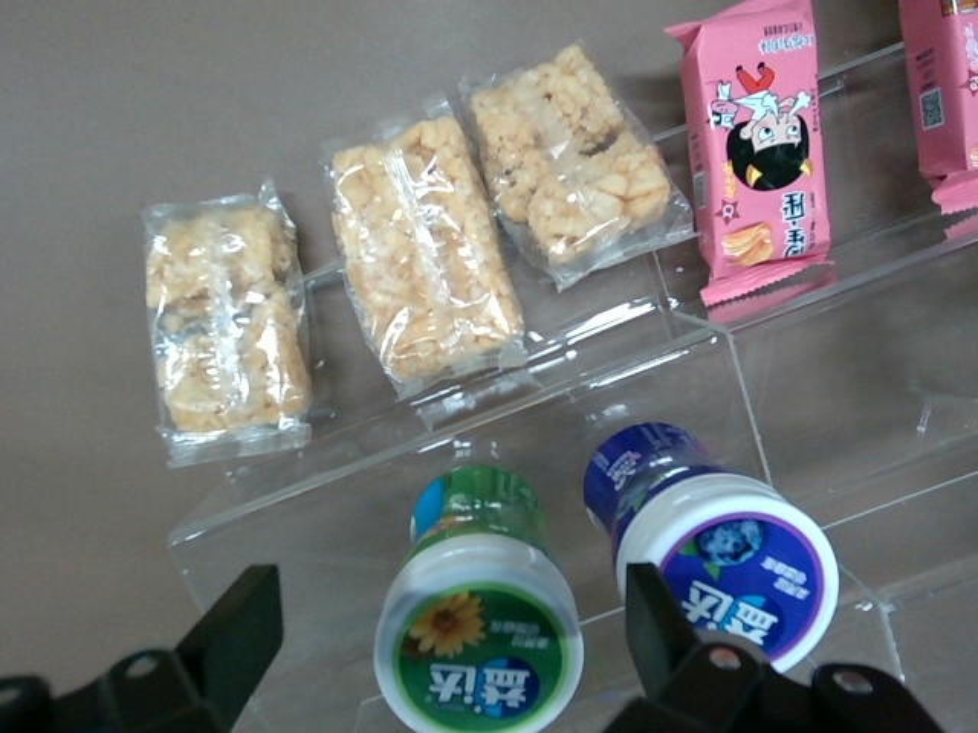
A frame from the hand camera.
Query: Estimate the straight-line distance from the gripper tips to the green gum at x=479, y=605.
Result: around 0.4 inches
